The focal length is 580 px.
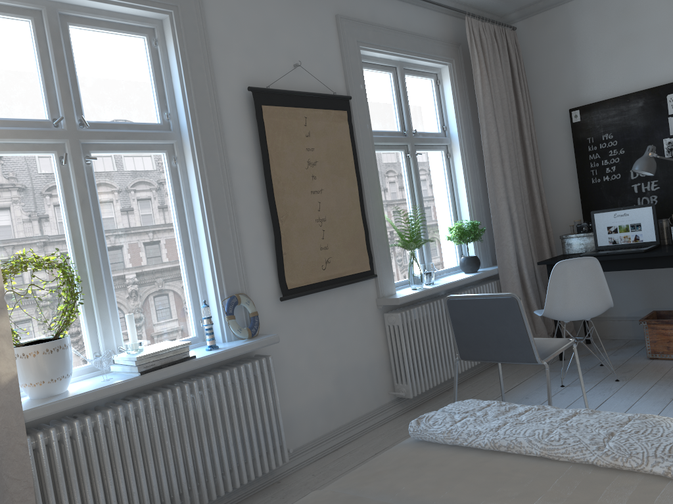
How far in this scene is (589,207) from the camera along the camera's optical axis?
4.73 meters

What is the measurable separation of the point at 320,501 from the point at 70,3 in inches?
90.2

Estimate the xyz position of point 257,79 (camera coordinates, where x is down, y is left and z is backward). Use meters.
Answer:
(-0.99, 0.42, -3.13)

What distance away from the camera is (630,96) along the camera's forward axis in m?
4.40

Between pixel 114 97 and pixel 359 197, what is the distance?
1.52 m

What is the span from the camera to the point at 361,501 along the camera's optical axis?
1.36 metres

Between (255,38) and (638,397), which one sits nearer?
(255,38)

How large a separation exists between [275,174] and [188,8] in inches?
35.6

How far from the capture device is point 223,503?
273 centimetres

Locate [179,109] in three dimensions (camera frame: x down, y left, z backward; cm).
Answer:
(-74, 76, -282)

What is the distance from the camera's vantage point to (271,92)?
10.3 ft

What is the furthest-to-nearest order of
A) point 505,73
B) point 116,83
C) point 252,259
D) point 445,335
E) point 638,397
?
point 505,73
point 445,335
point 638,397
point 252,259
point 116,83

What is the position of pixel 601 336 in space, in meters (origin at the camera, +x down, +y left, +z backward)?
(0.62, -2.20, -4.84)

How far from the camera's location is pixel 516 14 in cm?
489

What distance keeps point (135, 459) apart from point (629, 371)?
314 centimetres

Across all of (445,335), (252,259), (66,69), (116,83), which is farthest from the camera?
(445,335)

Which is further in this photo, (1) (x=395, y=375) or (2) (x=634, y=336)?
(2) (x=634, y=336)

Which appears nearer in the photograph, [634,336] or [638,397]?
[638,397]

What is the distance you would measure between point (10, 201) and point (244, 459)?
1.52m

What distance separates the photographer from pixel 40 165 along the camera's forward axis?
242 centimetres

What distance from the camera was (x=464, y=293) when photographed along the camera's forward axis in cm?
417

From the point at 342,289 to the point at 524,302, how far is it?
5.74 feet

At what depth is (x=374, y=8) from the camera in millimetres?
3892
